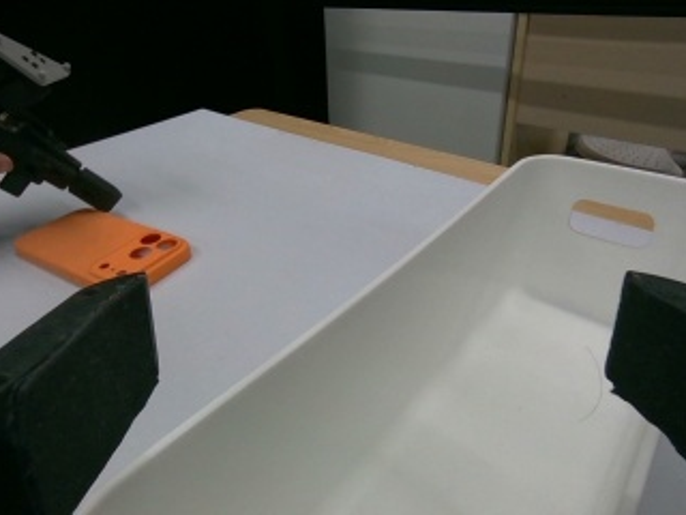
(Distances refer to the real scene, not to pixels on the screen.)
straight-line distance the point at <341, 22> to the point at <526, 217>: 64.6 inches
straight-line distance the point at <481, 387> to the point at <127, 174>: 17.7 inches
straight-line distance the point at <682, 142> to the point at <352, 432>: 54.7 inches
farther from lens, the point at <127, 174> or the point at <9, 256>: The point at <127, 174>
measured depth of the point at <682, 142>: 47.4 inches
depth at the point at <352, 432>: 7.5 inches
